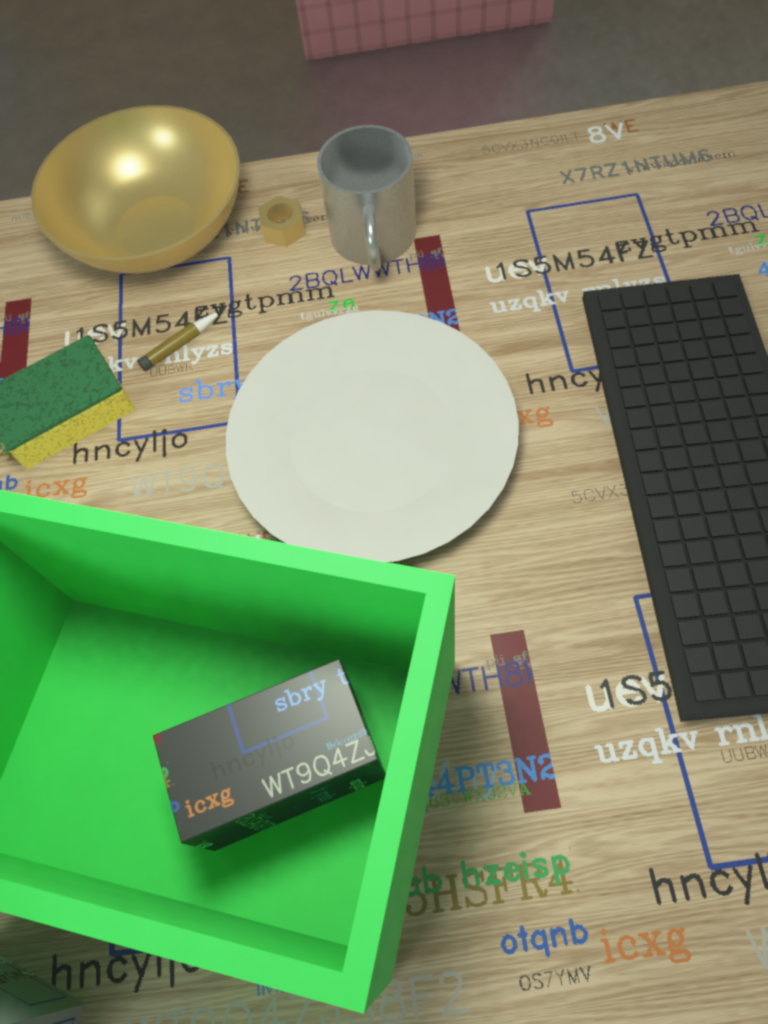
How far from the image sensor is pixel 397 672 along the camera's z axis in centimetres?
57.7

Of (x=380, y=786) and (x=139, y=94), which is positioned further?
(x=139, y=94)

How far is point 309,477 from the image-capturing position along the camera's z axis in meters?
0.648

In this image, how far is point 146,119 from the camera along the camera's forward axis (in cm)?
77.4

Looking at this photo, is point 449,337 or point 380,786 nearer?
point 380,786

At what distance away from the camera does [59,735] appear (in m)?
0.576

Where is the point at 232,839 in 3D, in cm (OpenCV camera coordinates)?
(-9.6, 20.7, 52.3)

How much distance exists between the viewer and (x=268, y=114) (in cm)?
176.2

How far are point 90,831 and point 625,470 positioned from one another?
453mm

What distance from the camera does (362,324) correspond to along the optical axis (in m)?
0.693

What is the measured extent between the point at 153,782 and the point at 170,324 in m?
0.390

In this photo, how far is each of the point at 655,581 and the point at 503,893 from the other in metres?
0.231

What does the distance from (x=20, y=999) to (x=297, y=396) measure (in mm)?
446

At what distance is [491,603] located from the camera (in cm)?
59.7

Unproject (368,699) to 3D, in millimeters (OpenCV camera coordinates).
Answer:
(-11, 129, 571)

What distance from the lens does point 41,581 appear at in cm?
57.3
